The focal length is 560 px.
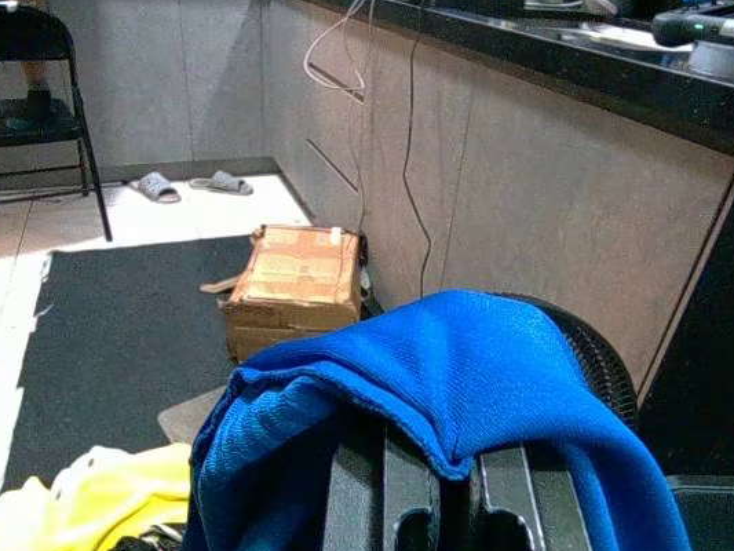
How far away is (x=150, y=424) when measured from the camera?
1.080 m

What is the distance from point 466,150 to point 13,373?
3.310ft

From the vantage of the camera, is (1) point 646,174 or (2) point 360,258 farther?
(2) point 360,258

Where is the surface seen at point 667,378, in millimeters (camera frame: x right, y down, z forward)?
(320, 109, 600)

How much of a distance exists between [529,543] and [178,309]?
1387 millimetres

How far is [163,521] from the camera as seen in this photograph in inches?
15.97

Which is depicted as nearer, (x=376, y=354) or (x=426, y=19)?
(x=376, y=354)

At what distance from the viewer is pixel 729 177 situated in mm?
556

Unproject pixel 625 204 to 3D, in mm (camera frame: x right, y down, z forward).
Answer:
(310, -85, 674)

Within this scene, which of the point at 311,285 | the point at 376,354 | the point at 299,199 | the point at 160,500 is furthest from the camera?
the point at 299,199

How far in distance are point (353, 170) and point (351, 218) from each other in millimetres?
125

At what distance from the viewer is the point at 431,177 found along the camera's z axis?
1.089 meters

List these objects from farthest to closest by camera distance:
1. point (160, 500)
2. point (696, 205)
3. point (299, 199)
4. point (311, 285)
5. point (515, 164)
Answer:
point (299, 199), point (311, 285), point (515, 164), point (696, 205), point (160, 500)

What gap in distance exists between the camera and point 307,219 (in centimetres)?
178.1

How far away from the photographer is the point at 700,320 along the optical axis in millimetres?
564

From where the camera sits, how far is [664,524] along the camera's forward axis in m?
0.078

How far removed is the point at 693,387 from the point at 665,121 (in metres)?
0.286

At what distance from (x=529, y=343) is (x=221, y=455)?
5.5 cm

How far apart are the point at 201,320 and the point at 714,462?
1.076m

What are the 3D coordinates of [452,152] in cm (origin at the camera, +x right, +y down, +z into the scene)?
(15.4, -22.4, 101.8)

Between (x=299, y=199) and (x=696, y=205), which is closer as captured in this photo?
(x=696, y=205)

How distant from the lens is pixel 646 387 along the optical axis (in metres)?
0.632

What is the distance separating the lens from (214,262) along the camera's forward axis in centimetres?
154.8
